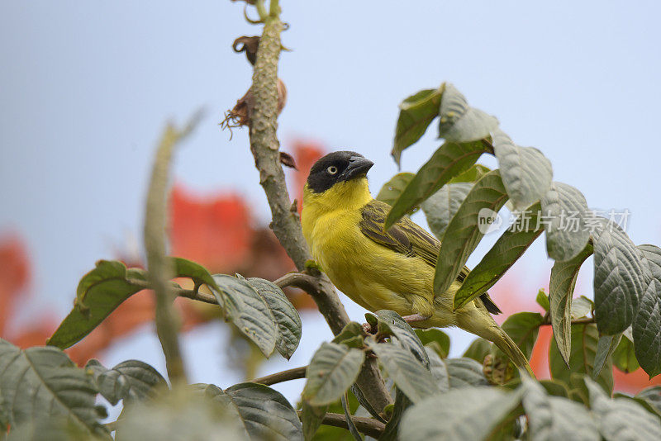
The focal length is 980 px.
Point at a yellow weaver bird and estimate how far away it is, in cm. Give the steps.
Position in the image: (385, 253)
Edges: (306, 184), (530, 372)
Span in the image = sqrt((530 - 306)**2 + (372 - 184)**2) = 292 px
True span ~ 12.5 cm
Distance = focal length * true span / span in the image = 980 * 12.5 / 292 = 42.0 cm
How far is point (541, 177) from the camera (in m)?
0.241
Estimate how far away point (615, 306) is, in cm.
25.4
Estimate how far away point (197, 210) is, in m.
0.342
